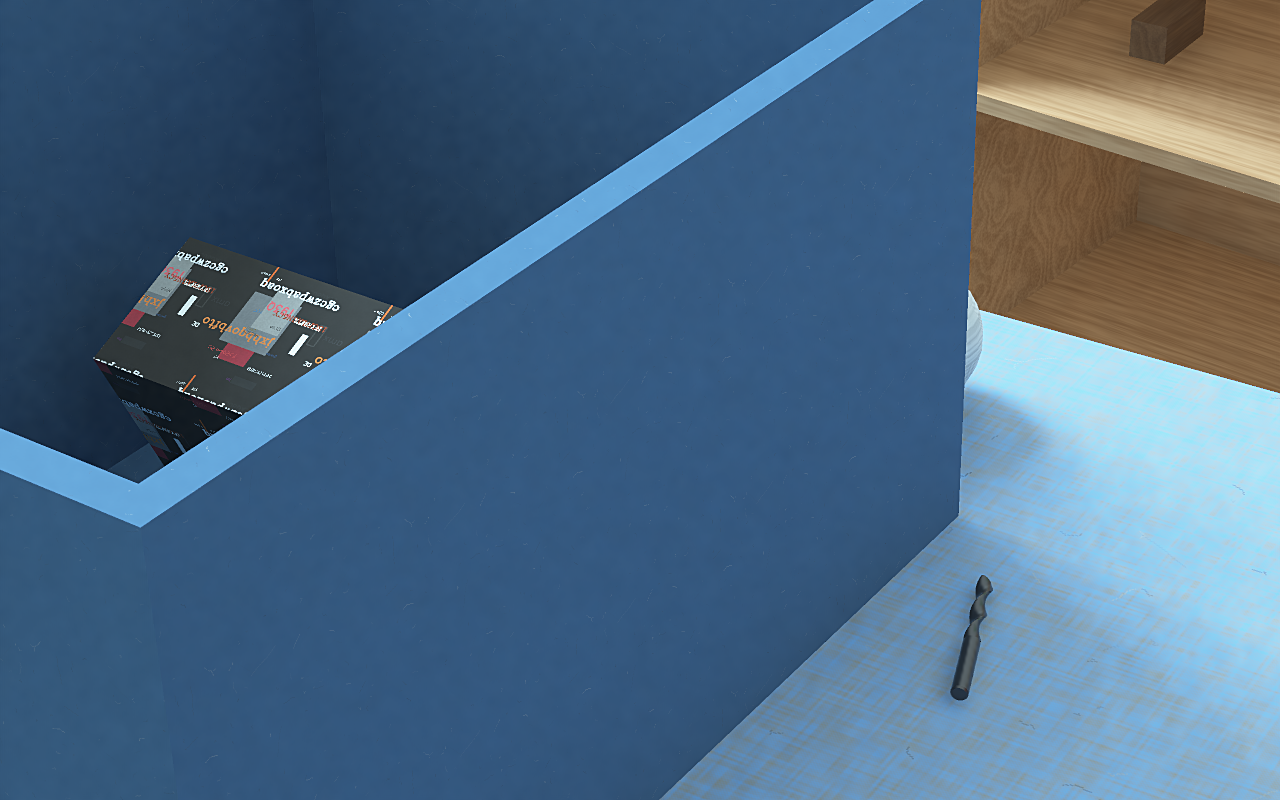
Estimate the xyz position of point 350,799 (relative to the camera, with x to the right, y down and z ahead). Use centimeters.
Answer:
(-7.8, 10.7, 74.5)

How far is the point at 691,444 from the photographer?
84.7 cm

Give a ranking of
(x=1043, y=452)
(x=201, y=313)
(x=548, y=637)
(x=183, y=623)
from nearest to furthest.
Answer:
(x=183, y=623)
(x=548, y=637)
(x=201, y=313)
(x=1043, y=452)

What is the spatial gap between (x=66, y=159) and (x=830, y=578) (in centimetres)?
31.2

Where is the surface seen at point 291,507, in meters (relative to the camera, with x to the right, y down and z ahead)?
(-0.086, 0.026, 0.686)

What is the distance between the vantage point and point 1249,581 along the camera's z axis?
3.255ft

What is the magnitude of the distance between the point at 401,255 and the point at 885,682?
29.7cm

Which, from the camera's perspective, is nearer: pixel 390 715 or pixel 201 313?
pixel 390 715

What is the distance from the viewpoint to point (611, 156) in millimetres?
1035

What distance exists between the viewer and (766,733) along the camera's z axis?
92.4 cm

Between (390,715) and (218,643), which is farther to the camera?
(390,715)

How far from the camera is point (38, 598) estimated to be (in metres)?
0.68

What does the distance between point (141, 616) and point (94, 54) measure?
0.39 metres

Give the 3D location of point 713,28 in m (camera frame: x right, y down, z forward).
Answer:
(0.026, -0.131, 0.980)

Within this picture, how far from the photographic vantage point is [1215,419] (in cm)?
108.6

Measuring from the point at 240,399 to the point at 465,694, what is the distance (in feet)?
0.67

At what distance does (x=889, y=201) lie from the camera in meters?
0.91

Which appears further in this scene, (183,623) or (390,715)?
(390,715)

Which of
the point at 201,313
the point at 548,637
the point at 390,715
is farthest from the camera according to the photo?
the point at 201,313

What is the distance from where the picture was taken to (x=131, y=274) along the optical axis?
3.436ft

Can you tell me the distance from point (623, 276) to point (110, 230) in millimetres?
312

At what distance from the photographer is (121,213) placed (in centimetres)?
103.3
